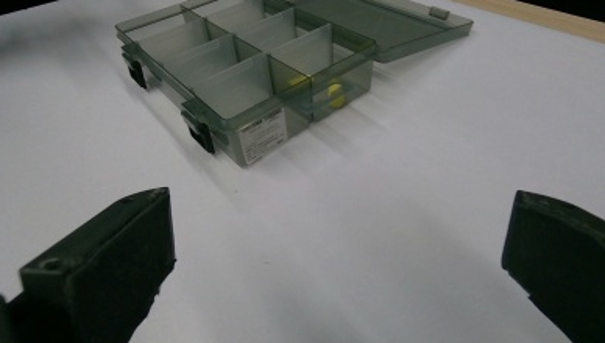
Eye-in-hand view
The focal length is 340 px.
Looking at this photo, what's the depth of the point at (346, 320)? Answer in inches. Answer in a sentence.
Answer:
The range from the camera to the point at (346, 320) is 6.1 inches.
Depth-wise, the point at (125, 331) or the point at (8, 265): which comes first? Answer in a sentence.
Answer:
Between the point at (125, 331) and the point at (8, 265), the one more in the foreground is the point at (125, 331).
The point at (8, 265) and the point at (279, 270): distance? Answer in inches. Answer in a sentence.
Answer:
The estimated distance from the point at (279, 270) to the point at (8, 265) is 6.2 inches.
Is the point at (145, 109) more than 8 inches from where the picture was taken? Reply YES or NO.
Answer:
YES
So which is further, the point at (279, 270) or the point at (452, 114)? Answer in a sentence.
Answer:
Measured from the camera, the farther of the point at (279, 270) and the point at (452, 114) is the point at (452, 114).
